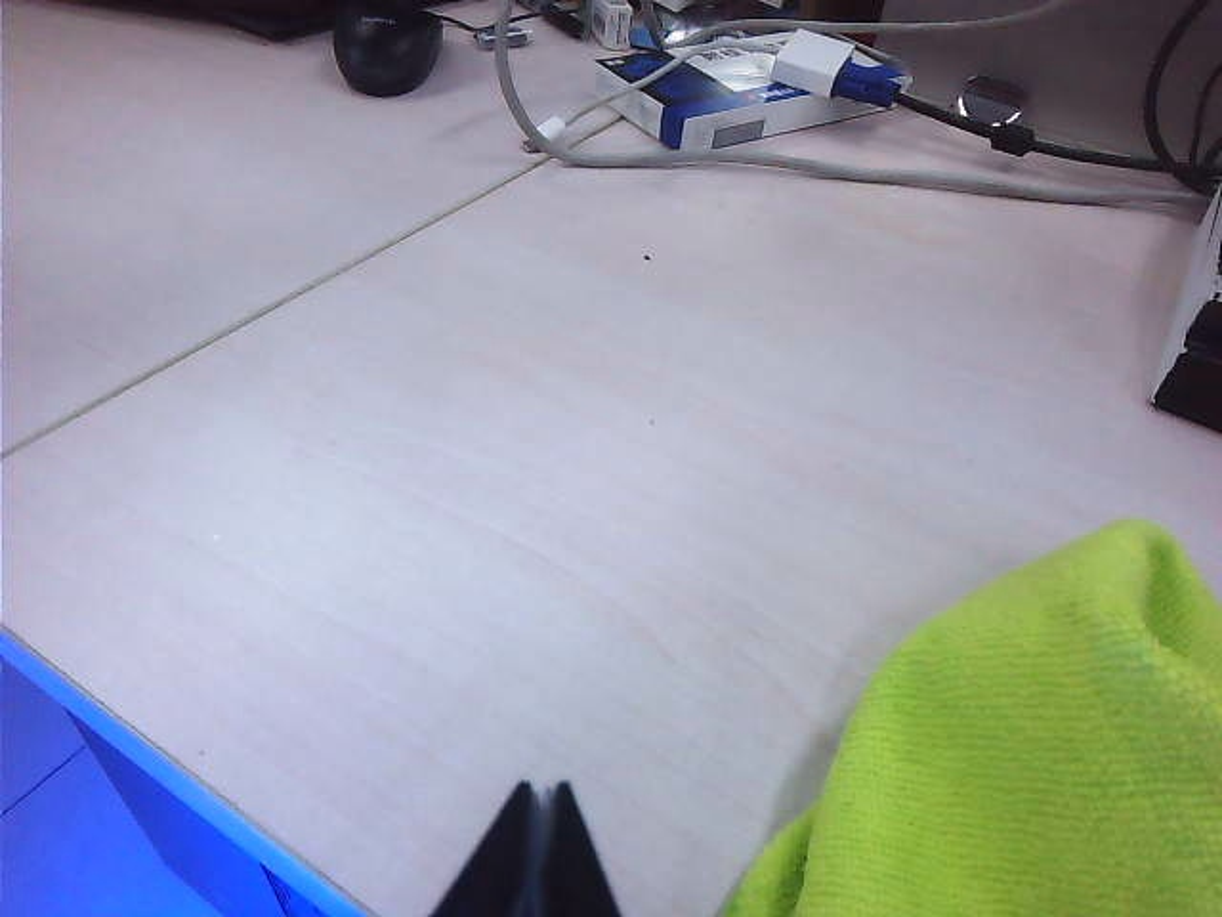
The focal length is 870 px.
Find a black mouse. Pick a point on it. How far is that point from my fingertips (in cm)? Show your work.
Where the fingertips would meet: pixel (540, 794), depth ≈ 9.6 cm
Black mouse: pixel (388, 42), depth ≈ 51.6 cm
Ahead = object depth − fingertip depth = 51.6 − 9.6 = 42.0 cm
Right of the fingertips ≈ -12.9 cm
Down from the fingertips ≈ -28.1 cm
Total distance = √(ahead² + right² + down²) = √(42.0² + (-12.9)² + (-28.1)²) = 52.2 cm
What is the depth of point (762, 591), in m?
0.267
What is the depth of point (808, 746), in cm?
23.0
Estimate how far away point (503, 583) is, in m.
0.261
